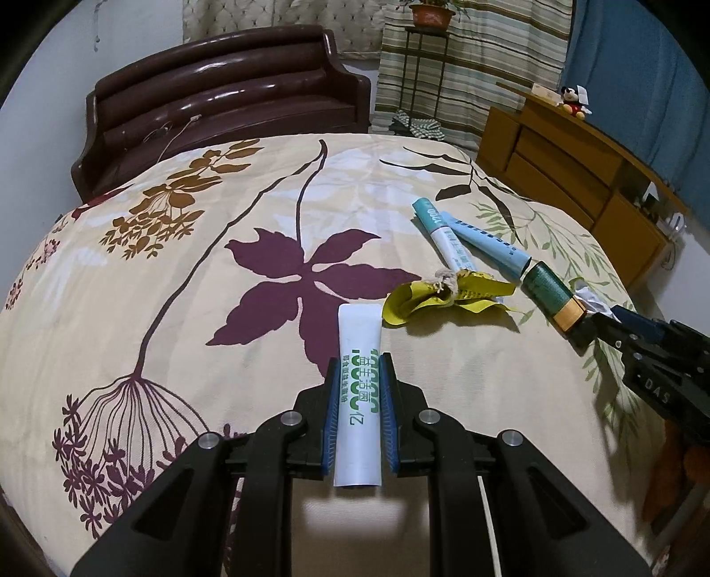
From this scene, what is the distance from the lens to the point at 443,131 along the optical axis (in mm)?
1781

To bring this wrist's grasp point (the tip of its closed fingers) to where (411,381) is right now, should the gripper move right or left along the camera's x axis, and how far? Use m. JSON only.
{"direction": "right", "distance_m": 0.026}

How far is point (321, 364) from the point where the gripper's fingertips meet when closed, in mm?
19

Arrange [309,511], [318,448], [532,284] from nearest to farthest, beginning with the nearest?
[318,448] < [309,511] < [532,284]

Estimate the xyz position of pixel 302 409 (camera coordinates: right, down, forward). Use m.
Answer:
(-0.019, 0.037, 0.084)

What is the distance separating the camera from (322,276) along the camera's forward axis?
6.62 inches

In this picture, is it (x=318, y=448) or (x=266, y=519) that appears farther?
(x=318, y=448)

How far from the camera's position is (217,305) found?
150mm

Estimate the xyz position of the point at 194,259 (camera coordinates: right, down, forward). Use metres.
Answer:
(-0.122, -0.029, 0.174)

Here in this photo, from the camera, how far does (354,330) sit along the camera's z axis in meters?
0.127

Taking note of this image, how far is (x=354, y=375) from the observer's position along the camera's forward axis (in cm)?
11.0

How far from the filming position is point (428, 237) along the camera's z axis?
7.85 inches

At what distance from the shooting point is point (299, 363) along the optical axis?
133mm

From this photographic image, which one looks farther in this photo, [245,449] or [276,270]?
[276,270]

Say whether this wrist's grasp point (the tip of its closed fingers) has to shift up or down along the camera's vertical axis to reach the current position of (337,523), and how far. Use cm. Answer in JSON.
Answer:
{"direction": "down", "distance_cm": 6.1}

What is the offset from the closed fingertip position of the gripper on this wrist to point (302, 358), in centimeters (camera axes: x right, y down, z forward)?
(-2.9, -0.4, 0.4)

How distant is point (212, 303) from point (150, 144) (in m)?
1.703

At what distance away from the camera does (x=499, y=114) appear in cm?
124.2

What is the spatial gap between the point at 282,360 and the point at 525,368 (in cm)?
13.9

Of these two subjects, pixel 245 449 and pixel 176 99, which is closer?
pixel 245 449

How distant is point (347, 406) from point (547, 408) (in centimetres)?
11.8

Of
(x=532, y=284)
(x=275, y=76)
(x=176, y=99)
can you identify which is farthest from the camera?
(x=275, y=76)

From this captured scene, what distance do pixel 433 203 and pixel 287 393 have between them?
0.200 metres

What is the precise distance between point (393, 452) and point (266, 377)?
0.266ft

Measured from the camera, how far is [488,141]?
1.442 m

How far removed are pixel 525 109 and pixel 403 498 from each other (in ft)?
5.622

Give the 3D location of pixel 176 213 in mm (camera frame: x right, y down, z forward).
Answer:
(-176, -82, 210)
